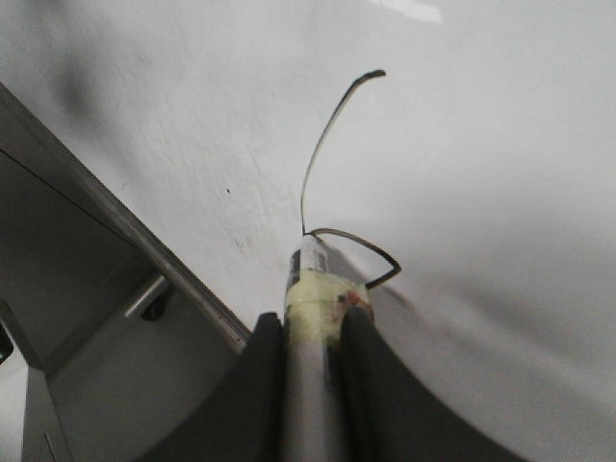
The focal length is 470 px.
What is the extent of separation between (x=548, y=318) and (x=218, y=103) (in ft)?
0.57

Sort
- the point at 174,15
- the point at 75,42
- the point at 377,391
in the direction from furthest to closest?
the point at 75,42, the point at 174,15, the point at 377,391

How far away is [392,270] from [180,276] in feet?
0.56

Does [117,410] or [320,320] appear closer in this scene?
[320,320]

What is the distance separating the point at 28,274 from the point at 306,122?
1.20 m

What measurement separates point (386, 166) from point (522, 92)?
0.173 feet

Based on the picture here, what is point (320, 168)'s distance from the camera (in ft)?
0.64

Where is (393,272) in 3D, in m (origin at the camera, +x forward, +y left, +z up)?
(0.183, -0.032, -0.020)

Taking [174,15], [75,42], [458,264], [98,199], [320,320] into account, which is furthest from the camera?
[98,199]

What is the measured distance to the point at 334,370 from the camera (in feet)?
0.30

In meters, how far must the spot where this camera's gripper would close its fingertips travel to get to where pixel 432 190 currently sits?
0.07

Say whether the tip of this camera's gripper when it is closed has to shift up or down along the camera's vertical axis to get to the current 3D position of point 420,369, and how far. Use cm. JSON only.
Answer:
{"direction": "down", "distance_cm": 2.6}

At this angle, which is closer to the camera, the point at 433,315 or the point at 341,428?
the point at 341,428

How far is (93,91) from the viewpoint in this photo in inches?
13.27

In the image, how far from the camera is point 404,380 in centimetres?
8.2

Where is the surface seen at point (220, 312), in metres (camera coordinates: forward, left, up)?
(0.284, 0.055, -0.055)

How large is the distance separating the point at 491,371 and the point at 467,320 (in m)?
0.02

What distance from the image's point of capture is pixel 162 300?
4.582 ft

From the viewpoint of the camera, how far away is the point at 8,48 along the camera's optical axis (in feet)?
1.48

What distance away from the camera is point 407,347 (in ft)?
0.62

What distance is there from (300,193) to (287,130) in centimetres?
2.8

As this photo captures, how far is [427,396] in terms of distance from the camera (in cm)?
7.9

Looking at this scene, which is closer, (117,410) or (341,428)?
(341,428)

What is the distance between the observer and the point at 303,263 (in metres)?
0.13

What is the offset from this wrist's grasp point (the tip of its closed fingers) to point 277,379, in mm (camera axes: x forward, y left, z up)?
(-27, 7, 1)

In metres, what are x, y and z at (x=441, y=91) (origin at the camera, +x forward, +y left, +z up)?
(0.149, -0.041, 0.041)

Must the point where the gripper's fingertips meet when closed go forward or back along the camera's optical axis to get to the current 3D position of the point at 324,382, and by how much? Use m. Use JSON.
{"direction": "back", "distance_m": 0.028}
